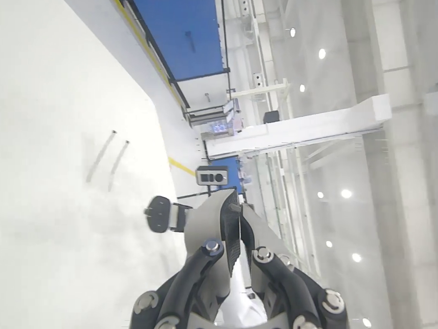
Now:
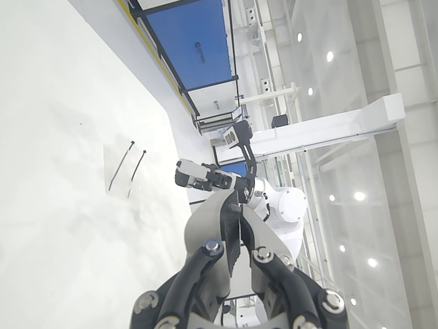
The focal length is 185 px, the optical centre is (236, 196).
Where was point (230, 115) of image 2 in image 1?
[222, 109]
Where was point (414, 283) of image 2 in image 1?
[394, 277]
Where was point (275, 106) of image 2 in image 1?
[267, 101]
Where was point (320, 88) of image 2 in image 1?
[311, 85]
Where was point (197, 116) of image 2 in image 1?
[187, 108]
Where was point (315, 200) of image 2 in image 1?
[304, 197]
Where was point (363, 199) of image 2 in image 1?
[350, 197]
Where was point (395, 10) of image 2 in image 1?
[386, 11]
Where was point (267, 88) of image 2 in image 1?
[259, 83]
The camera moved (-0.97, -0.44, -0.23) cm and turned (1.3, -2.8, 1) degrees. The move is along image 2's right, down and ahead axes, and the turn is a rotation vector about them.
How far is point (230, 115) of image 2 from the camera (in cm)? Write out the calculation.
In image 1: (222, 109)
Lens distortion: small
Corrected for the turn = (222, 109) rotated by (-1.3, 2.8, -1) degrees = (230, 114)
Disparity in y = 114 - 115 = -1 px, too small to triangulate
Depth: about 255.2 cm
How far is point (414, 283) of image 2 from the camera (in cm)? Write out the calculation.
In image 1: (394, 277)
Lens distortion: small
Corrected for the turn = (394, 277) rotated by (-1.3, 2.8, -1) degrees = (414, 283)
Disparity in x = 414 - 414 = 0 px, too small to triangulate
Depth: about 283.2 cm
